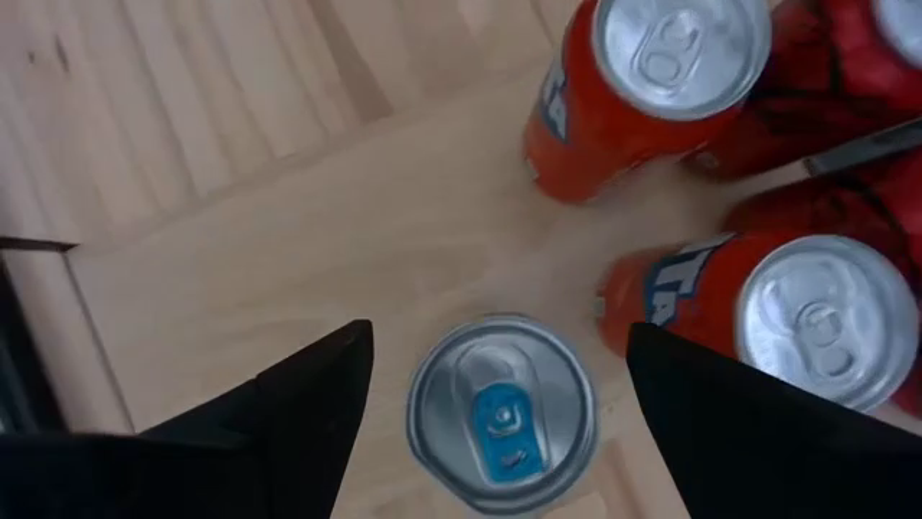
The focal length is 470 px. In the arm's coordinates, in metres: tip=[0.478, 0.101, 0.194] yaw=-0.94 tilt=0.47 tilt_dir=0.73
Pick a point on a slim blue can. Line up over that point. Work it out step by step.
Slim blue can: pixel (500, 413)
Spot straight below the gripper: (505, 341)
Gap right in the image ≈ -0.001 m
Gap up in the image ≈ -0.019 m
Image right, in the arm's axes = (cos(yaw), sin(yaw)) = (cos(-0.94), sin(-0.94)) = (0.590, -0.808)
Image up, in the arm's axes = (-sin(yaw), cos(yaw)) = (0.808, 0.590)
Move = gap right * image right + gap up * image up = -0.001 * (0.590, -0.808) + (-0.019) * (0.808, 0.590) = (-0.016, -0.010) m
New position = tip + move = (0.478, 0.101) + (-0.016, -0.010) = (0.462, 0.091) m
Length of the move = sqrt((-0.016)^2 + (-0.010)^2) = 0.019 m
Lined up before the move (within 0.02 m)? 0.019 < 0.02, so yes
